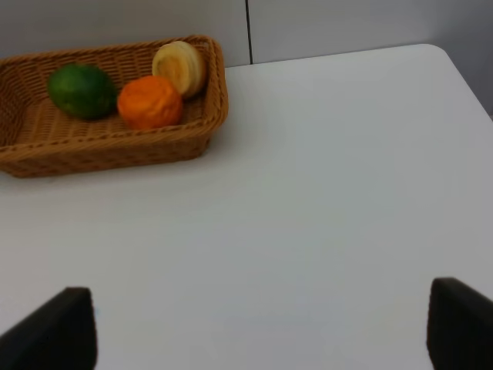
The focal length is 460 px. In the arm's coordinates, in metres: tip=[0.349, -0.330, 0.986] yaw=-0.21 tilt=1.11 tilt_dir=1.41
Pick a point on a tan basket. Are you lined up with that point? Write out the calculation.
Tan basket: pixel (29, 154)
Where the gripper would land if lowered straight down: below the picture
Gap right in the picture ~ -0.244 m
Gap up in the picture ~ 0.284 m
Picture right, in the arm's axes = (cos(yaw), sin(yaw)) = (cos(-0.21), sin(-0.21)) = (0.978, -0.208)
Picture up, in the arm's axes = (-sin(yaw), cos(yaw)) = (0.208, 0.978)
Move = gap right * picture right + gap up * picture up = -0.244 * (0.978, -0.208) + 0.284 * (0.208, 0.978) = (-0.180, 0.329) m
Target = tip + move = (0.349, -0.330) + (-0.180, 0.329) = (0.169, -0.001) m
Distance to move = sqrt((-0.180)**2 + 0.329**2) = 0.375 m
Lined up (within 0.02 m)? 0.375 >= 0.02, so no
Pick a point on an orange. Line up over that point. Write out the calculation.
Orange: pixel (149, 100)
Where the gripper would land if lowered straight down: below the picture
Gap right in the picture ~ -0.133 m
Gap up in the picture ~ 0.367 m
Picture right, in the arm's axes = (cos(yaw), sin(yaw)) = (cos(-0.21), sin(-0.21)) = (0.978, -0.208)
Picture up, in the arm's axes = (-sin(yaw), cos(yaw)) = (0.208, 0.978)
Move = gap right * picture right + gap up * picture up = -0.133 * (0.978, -0.208) + 0.367 * (0.208, 0.978) = (-0.054, 0.387) m
Target = tip + move = (0.349, -0.330) + (-0.054, 0.387) = (0.295, 0.057) m
Distance to move = sqrt((-0.054)**2 + 0.387**2) = 0.391 m
Lined up to begin with (within 0.02 m)? 0.391 >= 0.02, so no
